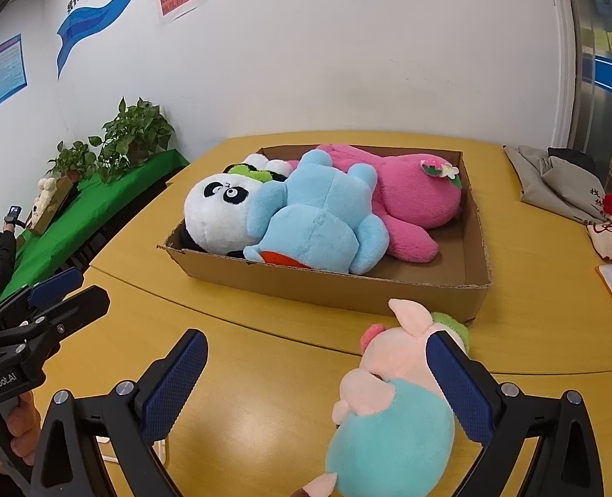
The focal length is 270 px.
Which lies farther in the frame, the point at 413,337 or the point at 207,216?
the point at 207,216

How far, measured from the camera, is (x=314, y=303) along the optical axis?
33.3 cm

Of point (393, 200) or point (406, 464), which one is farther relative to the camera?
point (393, 200)

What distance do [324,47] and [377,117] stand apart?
298mm

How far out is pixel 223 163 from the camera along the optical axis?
79.1 centimetres

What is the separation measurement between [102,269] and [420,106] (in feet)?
3.28

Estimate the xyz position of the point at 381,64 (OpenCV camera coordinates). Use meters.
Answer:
(0.229, -0.574, 0.658)

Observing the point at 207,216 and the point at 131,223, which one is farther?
the point at 131,223

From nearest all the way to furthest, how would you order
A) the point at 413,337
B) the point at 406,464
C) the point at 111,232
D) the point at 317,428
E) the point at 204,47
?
the point at 406,464, the point at 413,337, the point at 317,428, the point at 204,47, the point at 111,232

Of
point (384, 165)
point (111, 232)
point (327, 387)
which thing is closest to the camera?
point (327, 387)

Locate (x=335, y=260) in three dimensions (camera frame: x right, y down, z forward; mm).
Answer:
(33, 13, 291)

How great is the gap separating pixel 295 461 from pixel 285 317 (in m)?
0.17

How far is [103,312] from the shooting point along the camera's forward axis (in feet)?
0.39

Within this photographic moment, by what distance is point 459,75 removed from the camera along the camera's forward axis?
581 mm

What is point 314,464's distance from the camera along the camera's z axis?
187mm

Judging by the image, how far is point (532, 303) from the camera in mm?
256

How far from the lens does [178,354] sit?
0.280 ft

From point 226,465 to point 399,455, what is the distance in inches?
7.06

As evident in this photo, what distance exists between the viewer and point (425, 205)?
1.107 ft

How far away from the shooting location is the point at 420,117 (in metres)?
0.73

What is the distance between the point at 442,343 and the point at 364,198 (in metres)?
0.26

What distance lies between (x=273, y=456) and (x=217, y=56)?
115.4cm

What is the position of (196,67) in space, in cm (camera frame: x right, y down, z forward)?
(-45.8, -74.4, 84.1)
